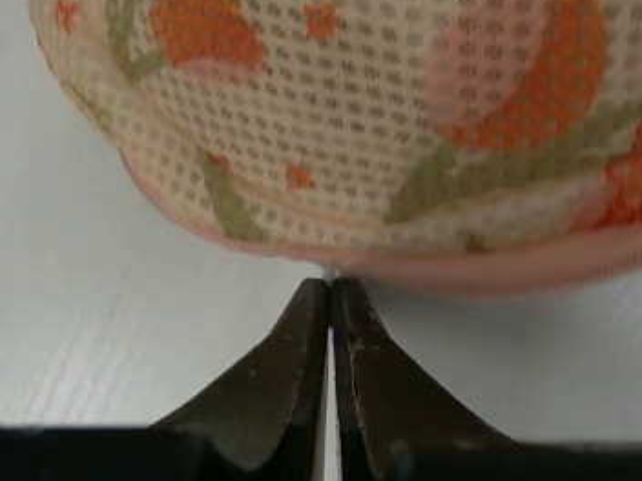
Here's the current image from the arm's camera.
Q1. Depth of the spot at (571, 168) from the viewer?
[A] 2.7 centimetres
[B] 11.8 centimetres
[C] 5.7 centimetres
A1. B

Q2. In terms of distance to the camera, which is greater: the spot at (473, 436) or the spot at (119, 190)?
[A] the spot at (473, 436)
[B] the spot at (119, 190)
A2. B

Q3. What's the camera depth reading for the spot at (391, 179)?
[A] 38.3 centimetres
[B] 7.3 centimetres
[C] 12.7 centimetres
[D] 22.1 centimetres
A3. C

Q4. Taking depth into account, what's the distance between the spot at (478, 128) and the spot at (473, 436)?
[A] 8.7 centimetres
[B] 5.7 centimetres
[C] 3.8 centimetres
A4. B

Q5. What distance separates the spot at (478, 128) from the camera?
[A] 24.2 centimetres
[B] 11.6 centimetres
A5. B

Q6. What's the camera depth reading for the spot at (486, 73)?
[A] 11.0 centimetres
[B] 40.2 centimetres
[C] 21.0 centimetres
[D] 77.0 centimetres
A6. A

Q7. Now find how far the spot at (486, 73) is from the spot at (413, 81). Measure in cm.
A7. 1.2 centimetres.

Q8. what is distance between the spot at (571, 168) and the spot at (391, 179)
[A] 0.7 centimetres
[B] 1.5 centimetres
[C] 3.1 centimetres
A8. C

